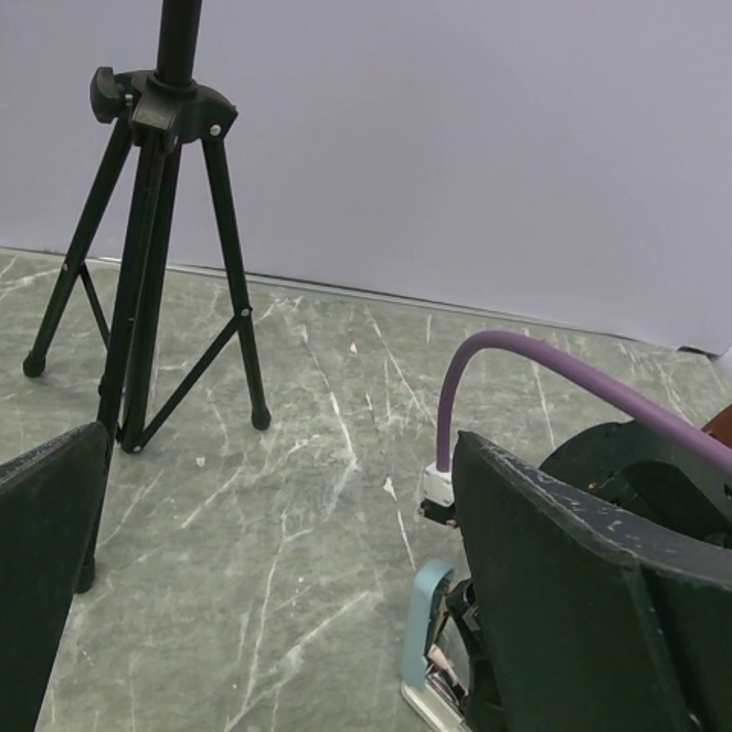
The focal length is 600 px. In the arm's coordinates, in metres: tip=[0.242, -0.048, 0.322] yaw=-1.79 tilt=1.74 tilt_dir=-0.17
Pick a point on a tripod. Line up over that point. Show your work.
Tripod: at (159, 110)
Spot straight below the gripper: below the image
Gap right in the image ≈ -0.070 m
Gap up in the image ≈ 0.210 m
Image right, in the arm's axes = (cos(yaw), sin(yaw)) = (cos(-1.79), sin(-1.79)) = (-0.217, -0.976)
Image up, in the arm's axes = (-sin(yaw), cos(yaw)) = (0.976, -0.217)
Move = gap right × image right + gap up × image up = -0.070 × (-0.217, -0.976) + 0.210 × (0.976, -0.217) = (0.220, 0.023) m
Target = tip + move = (0.242, -0.048) + (0.220, 0.023) = (0.462, -0.025) m
Length of the move = √(0.220² + 0.023²) = 0.221 m
Lined up before moving (within 0.02 m)? 0.221 ≥ 0.02, so no
